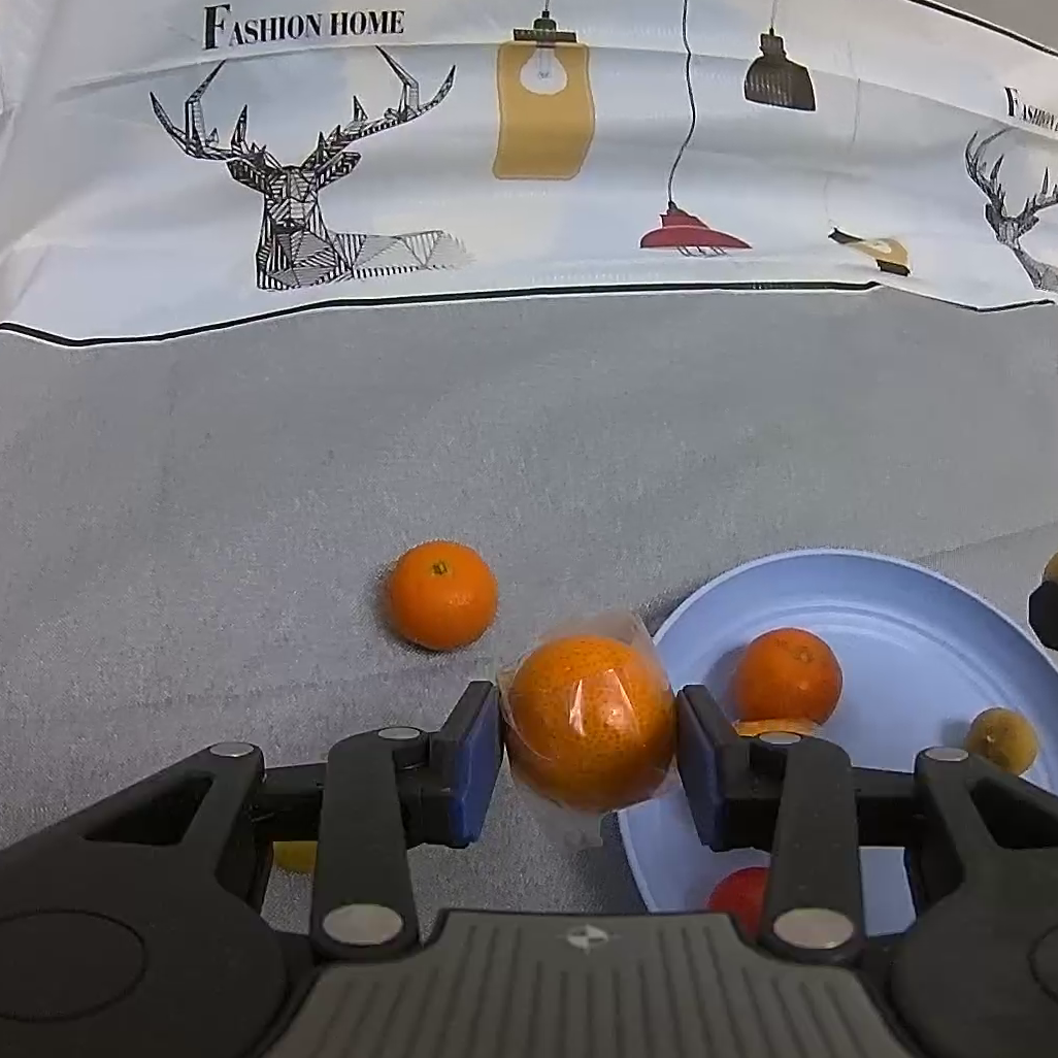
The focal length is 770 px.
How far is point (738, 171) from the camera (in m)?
0.505
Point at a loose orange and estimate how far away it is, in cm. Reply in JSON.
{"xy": [442, 594], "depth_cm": 25.5}
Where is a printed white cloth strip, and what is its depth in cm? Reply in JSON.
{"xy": [615, 168], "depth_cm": 47.5}
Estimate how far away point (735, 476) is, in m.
0.350
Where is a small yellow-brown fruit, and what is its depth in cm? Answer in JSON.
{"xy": [1003, 737], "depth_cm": 24.9}
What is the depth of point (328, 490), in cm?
29.9
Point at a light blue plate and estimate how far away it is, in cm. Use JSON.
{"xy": [912, 620], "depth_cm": 29.8}
